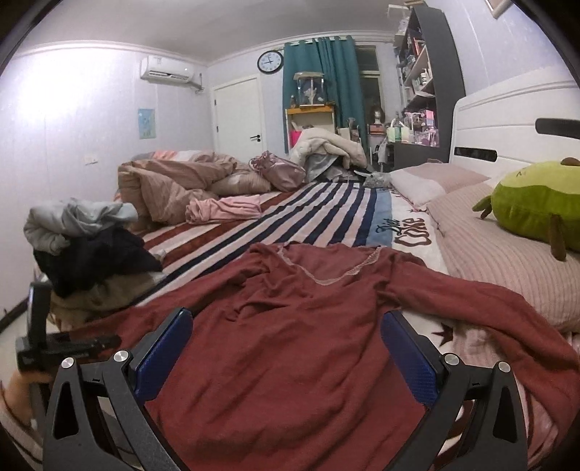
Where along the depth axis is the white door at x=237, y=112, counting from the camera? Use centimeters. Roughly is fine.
About 307 cm.
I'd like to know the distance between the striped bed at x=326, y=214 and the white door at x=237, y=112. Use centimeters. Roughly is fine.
About 320 cm.
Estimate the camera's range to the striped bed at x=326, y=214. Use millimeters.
About 768 mm.
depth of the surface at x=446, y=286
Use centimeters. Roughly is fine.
About 26 cm.
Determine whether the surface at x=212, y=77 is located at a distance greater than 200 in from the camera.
Nope.
